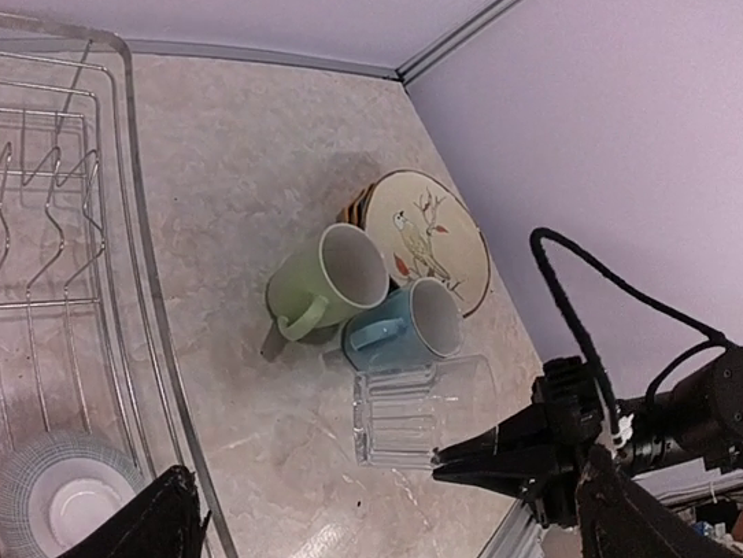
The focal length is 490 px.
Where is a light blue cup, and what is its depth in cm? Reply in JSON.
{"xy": [414, 329], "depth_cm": 43.1}
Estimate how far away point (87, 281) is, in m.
0.339
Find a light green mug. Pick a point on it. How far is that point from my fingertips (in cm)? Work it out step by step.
Where the fingertips would meet: pixel (387, 491), depth: about 9.4 cm
Light green mug: pixel (320, 274), depth: about 39.5 cm
Forward = object depth - fingertip depth = 39.5 - 9.4 = 30.1 cm
Right of the fingertips: about -5.1 cm
Down from the fingertips: about -3.2 cm
Distance = sqrt(forward^2 + right^2 + down^2) = sqrt(30.1^2 + (-5.1)^2 + (-3.2)^2) = 30.7 cm
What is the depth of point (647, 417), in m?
0.274
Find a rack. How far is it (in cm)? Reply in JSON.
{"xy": [58, 340], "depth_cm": 30.4}
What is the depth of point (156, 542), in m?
0.073
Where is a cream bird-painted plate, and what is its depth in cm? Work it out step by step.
Pixel: (427, 236)
Opposite edges: (390, 174), (470, 313)
Size in pixels = sqrt((470 - 390)^2 + (313 - 174)^2) = 160 px
Actual size: about 19.6 cm
Depth = focal length * actual size / size in pixels = 490 * 19.6 / 160 = 60.0 cm
